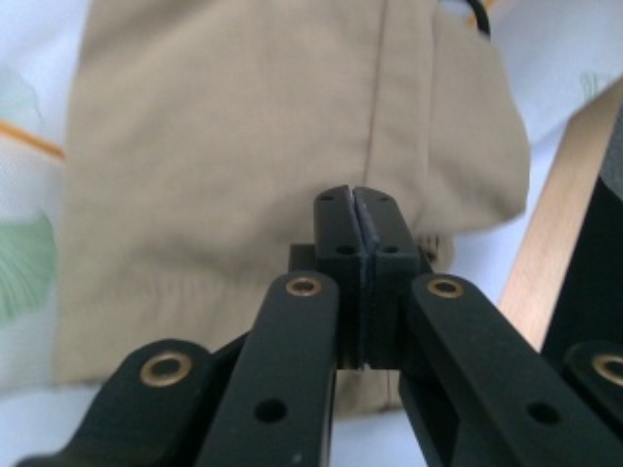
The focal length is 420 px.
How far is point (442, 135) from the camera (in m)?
0.123
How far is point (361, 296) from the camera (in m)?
0.081
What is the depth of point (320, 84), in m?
0.116
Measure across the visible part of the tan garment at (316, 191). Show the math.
Real span ≈ 13.1 cm
Opposite edges: (67, 191), (526, 191)
Apparent span = 526 - 67 = 459 px
